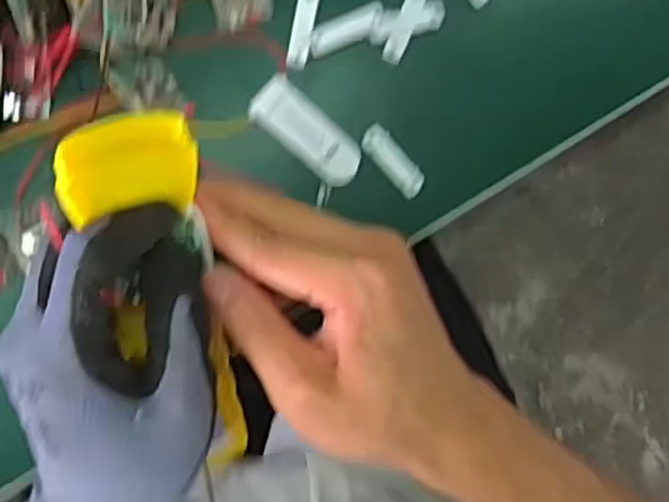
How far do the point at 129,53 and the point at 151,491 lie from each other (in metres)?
0.187

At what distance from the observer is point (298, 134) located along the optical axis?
34.4cm

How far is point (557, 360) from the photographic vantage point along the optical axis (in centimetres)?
114.6

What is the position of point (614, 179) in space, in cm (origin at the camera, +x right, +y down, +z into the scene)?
(43.2, -11.2, 112.9)

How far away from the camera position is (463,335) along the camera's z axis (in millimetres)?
590

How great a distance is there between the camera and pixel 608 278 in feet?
3.757

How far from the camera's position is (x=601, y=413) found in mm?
1150

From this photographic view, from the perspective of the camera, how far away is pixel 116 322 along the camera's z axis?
291 millimetres

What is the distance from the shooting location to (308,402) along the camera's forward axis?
0.279m

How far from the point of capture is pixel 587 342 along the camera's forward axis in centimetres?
115.2

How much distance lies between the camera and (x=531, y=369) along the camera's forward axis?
1.139 m

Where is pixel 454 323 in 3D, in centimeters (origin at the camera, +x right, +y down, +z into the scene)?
(9.5, 5.5, 58.5)

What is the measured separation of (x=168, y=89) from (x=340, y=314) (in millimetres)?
136

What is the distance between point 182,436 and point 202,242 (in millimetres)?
74

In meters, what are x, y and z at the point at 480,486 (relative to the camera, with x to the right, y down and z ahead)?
(0.060, 0.096, 0.311)
